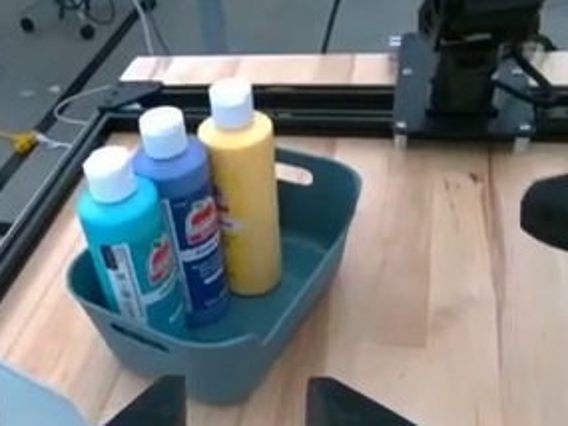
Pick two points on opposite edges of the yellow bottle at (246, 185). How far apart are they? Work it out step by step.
Actual size ≈ 4.1 cm
Opposite edges: (216, 192), (276, 180)
Apparent size = √((276 − 216)² + (192 − 180)²) = 61 px
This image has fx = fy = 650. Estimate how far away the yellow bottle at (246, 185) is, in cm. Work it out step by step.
Depth = focal length × actual size / apparent size = 650 × 4.1 / 61 = 43.7 cm
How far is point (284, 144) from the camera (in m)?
0.66
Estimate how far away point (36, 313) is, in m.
0.53
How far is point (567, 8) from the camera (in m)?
2.68
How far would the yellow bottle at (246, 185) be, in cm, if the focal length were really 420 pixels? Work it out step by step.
Depth = focal length × actual size / apparent size = 420 × 4.1 / 61 = 28.2 cm
